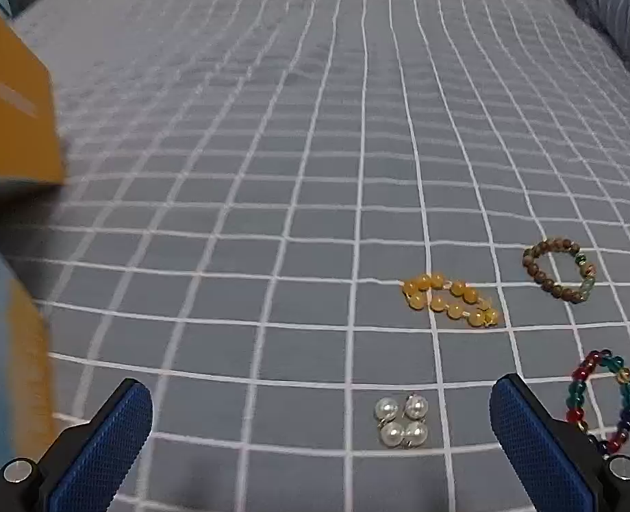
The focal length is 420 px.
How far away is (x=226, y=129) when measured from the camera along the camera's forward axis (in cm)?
40.3

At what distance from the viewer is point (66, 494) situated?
6.1cm

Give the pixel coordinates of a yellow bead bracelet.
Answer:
(449, 301)

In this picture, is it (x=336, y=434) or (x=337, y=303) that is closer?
(x=336, y=434)

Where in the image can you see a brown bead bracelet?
(559, 271)

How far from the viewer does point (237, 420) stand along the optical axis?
19.7 cm

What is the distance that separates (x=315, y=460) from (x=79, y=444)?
0.437 feet

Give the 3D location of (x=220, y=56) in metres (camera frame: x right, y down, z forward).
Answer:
(-0.137, -0.287, 0.548)

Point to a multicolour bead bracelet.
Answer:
[603,401]

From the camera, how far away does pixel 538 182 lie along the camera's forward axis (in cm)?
35.2

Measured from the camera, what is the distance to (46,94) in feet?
1.02

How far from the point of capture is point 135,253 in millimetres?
279

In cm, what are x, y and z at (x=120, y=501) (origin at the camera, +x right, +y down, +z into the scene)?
(-9.6, 12.0, 16.5)

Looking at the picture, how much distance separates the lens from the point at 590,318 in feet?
0.79

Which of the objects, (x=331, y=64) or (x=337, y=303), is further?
(x=331, y=64)

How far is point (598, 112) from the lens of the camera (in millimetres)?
479

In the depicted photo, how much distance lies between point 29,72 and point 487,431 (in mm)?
409

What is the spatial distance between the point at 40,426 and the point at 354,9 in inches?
30.54

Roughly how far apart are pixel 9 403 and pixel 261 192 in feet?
0.78

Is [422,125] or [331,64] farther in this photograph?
[331,64]
